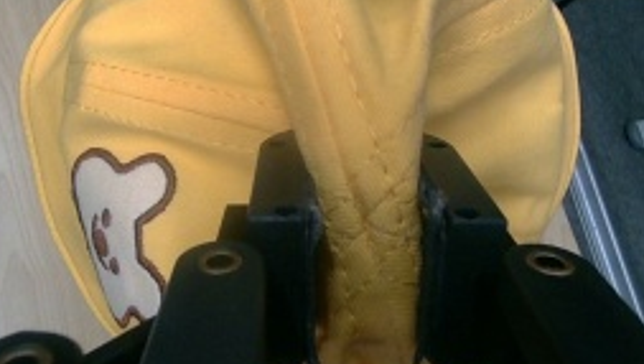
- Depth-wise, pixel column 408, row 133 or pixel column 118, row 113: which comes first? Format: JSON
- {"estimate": "pixel column 408, row 133"}
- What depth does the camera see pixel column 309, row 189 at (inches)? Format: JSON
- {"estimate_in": 3.4}
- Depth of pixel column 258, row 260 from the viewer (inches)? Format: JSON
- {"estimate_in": 2.9}
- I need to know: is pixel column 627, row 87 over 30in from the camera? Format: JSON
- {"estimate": true}
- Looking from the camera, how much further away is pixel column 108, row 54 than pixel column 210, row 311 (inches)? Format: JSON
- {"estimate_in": 2.4}
